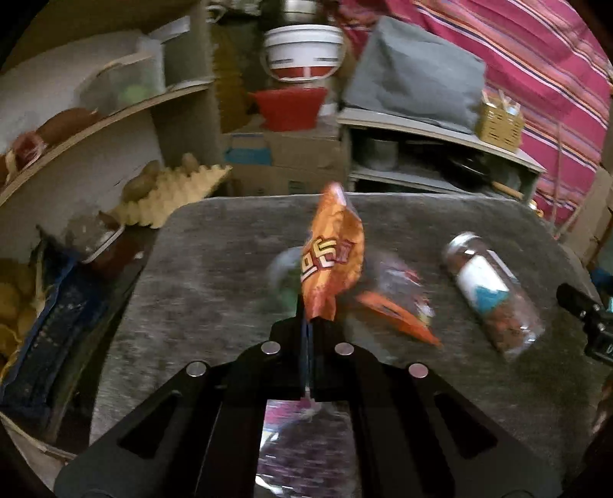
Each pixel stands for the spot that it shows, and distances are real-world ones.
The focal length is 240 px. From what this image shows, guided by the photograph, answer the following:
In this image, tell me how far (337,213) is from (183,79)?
2.210 feet

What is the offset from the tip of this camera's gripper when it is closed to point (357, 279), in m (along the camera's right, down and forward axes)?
(0.034, -0.011, 0.024)

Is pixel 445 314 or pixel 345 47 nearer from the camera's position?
pixel 445 314

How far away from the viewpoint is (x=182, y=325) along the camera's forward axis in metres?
0.209

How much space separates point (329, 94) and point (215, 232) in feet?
2.379

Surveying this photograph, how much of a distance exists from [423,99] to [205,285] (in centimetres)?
78.4

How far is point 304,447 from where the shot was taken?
0.123 metres

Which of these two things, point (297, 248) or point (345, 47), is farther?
point (345, 47)

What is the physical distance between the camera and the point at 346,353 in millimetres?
76

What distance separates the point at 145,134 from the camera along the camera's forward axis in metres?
0.570

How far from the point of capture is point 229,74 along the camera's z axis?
0.607 meters

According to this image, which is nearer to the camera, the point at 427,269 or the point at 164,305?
the point at 164,305

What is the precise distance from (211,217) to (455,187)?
78.4 cm

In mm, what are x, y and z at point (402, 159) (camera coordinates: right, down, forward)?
(380, -334, 843)

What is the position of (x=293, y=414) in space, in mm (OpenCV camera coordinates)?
(-10, 128, 145)

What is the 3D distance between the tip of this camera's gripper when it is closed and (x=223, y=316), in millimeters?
127

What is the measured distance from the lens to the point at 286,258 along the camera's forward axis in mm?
209

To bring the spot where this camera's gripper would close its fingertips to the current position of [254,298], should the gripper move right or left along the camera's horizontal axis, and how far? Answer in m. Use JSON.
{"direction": "left", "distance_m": 0.053}

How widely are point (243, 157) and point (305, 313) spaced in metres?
0.638

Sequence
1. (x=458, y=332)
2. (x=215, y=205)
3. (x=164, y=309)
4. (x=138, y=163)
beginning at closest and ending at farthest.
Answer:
1. (x=458, y=332)
2. (x=164, y=309)
3. (x=215, y=205)
4. (x=138, y=163)

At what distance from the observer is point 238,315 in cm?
22.1

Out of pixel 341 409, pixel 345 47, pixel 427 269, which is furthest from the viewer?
pixel 345 47

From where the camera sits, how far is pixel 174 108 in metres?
0.545

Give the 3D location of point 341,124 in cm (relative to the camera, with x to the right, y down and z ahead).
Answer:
(10.4, -35.9, 64.1)

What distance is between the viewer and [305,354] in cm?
8.5

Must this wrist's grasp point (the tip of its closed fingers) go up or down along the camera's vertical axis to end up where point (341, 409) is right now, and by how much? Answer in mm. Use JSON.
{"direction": "down", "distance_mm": 92}

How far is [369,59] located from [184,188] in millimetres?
737
